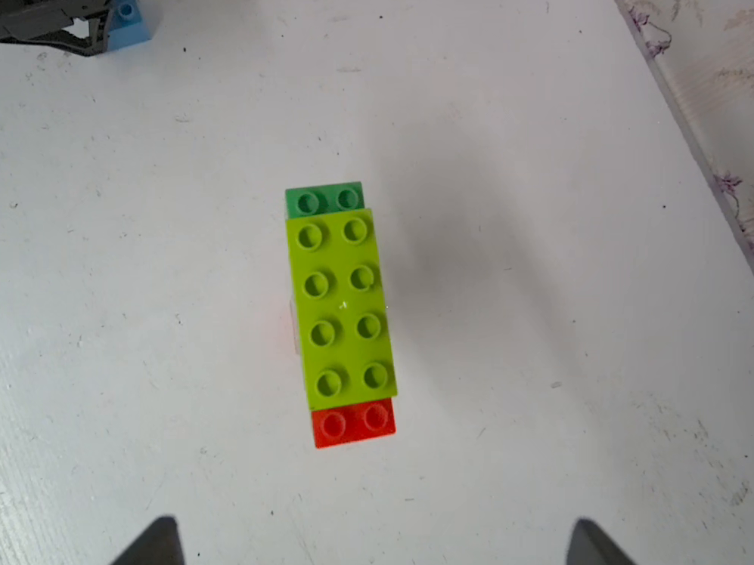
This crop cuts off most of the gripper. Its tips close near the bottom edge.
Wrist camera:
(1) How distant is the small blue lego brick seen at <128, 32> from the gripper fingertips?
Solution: 333 mm.
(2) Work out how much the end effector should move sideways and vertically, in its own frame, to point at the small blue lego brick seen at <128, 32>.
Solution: Left by 154 mm / up by 65 mm.
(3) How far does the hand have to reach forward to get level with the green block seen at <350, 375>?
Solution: 81 mm.
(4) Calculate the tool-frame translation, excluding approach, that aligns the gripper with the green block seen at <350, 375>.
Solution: Left by 6 mm / down by 25 mm.
